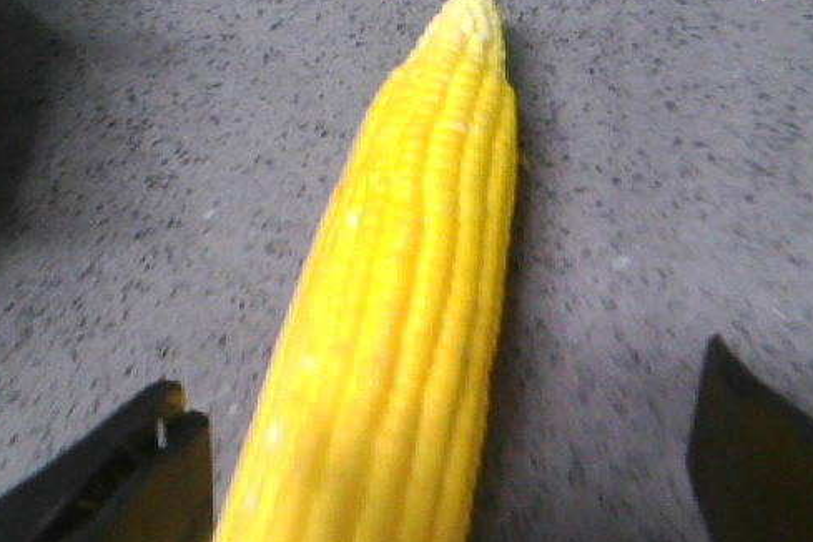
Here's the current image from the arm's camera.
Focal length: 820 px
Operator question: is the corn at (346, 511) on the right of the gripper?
no
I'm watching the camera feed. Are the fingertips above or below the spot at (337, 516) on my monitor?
above
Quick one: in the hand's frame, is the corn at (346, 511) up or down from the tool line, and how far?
down by 37 mm
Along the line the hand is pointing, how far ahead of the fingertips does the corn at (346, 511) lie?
about 28 mm
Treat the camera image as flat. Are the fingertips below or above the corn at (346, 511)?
above
